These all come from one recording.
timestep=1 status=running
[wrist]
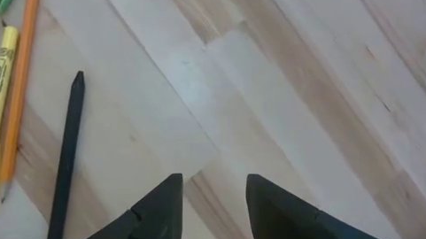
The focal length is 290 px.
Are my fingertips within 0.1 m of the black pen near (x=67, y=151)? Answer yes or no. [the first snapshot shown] No.
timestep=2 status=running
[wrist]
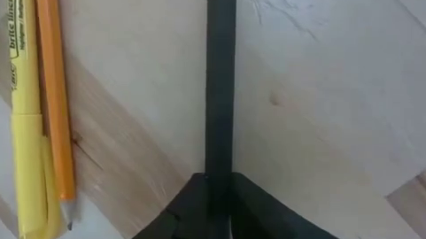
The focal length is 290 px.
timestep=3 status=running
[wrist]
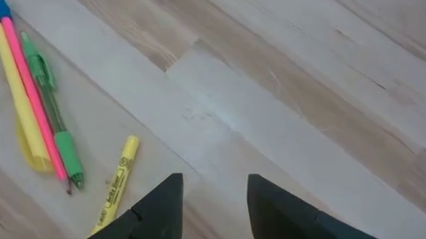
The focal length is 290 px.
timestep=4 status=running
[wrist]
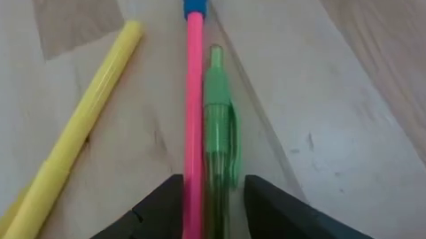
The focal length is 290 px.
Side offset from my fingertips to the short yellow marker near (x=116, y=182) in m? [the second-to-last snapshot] 0.062 m to the left.
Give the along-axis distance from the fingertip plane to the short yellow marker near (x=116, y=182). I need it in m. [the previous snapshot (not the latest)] 0.084 m.
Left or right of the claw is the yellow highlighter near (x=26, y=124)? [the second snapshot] Left.
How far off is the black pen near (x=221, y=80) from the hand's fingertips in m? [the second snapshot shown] 0.039 m.
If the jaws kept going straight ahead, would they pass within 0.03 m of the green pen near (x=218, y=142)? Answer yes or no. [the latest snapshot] Yes.
